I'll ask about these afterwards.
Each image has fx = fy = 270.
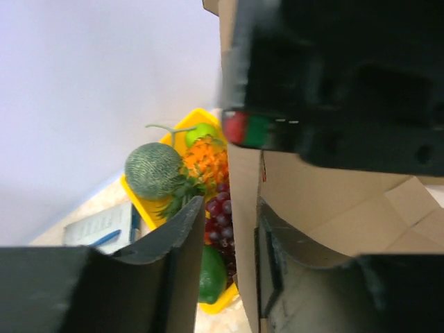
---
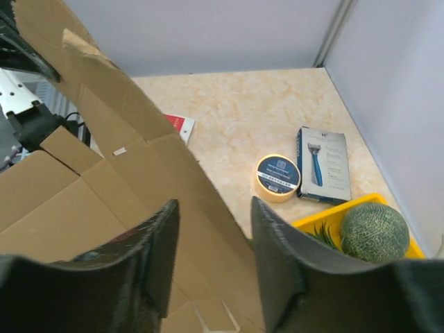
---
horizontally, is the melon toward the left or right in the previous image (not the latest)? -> left
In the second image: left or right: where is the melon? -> right
